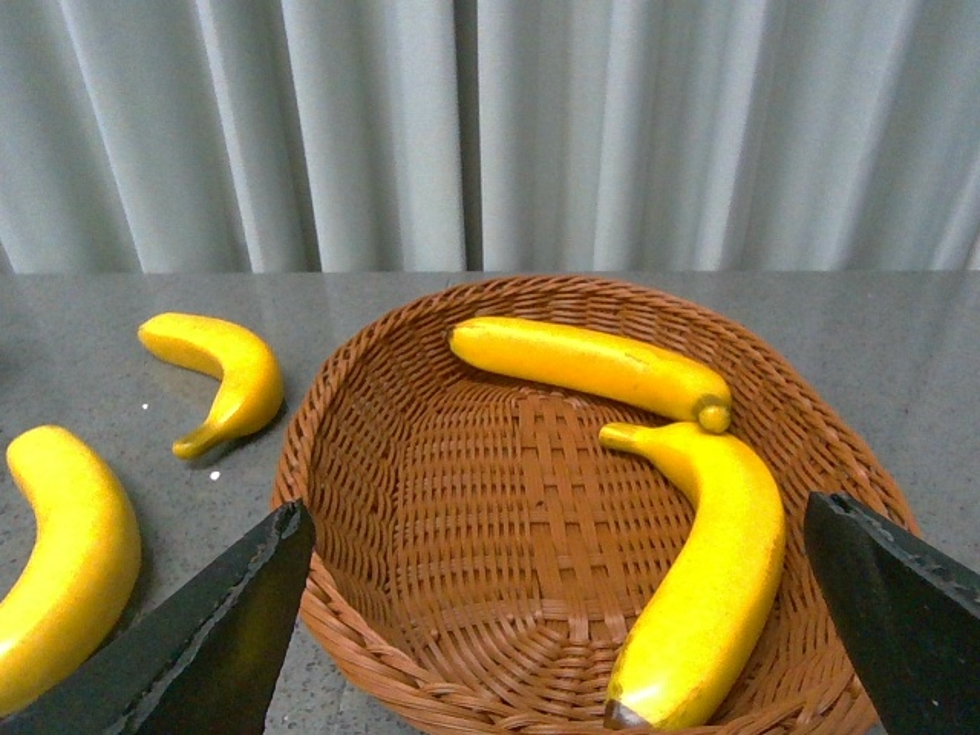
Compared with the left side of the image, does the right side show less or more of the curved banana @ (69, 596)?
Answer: Less
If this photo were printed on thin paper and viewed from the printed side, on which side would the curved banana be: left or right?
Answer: Left
